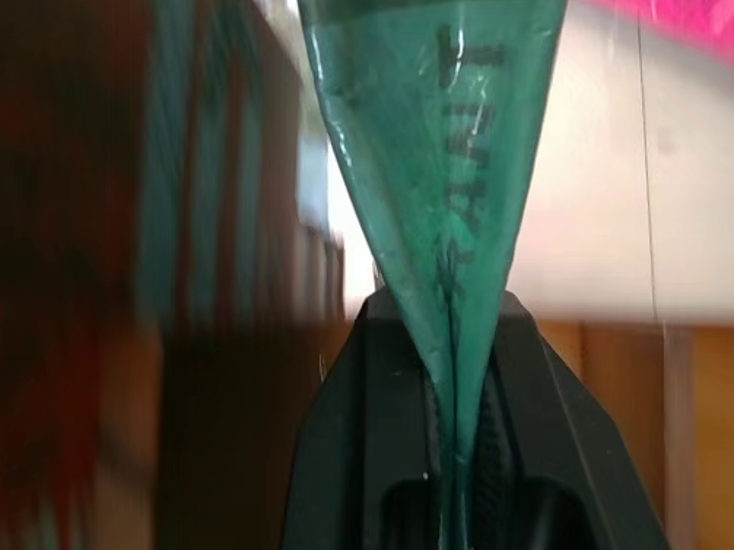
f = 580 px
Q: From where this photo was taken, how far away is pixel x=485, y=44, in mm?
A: 75 millimeters
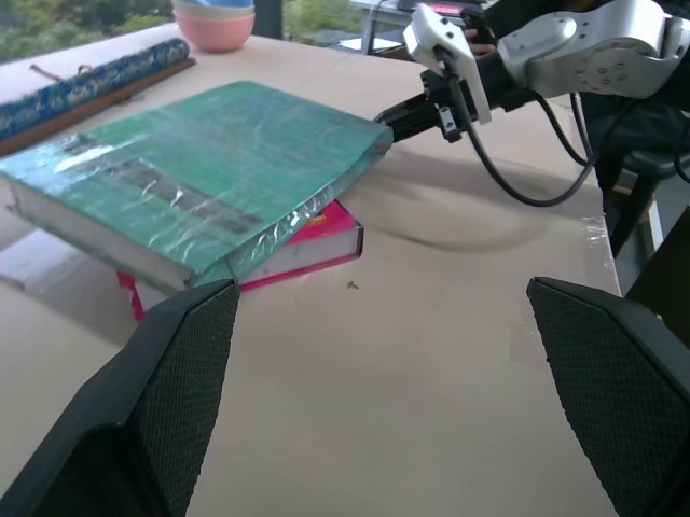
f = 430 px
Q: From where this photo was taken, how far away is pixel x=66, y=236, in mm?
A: 232 millimeters
